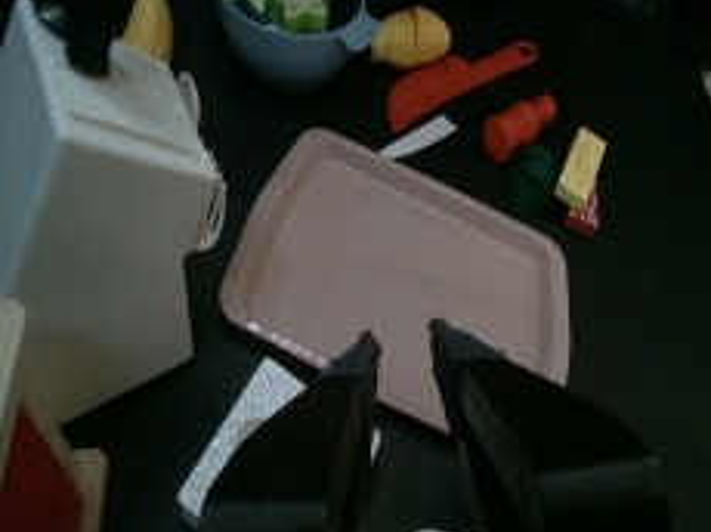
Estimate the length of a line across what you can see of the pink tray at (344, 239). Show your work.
Actual size ~ 23.1 cm
Opposite edges: (251, 212), (566, 370)
Apparent size = sqrt((566 - 251)**2 + (370 - 212)**2) = 352 px
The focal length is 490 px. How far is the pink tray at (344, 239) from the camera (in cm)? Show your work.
Distance = focal length * actual size / apparent size = 490 * 23.1 / 352 = 32.2 cm
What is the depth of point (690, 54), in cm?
60.5
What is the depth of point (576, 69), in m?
0.531
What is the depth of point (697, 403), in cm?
35.2
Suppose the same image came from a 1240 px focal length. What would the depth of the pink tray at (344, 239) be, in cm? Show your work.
Distance = focal length * actual size / apparent size = 1240 * 23.1 / 352 = 81.4 cm
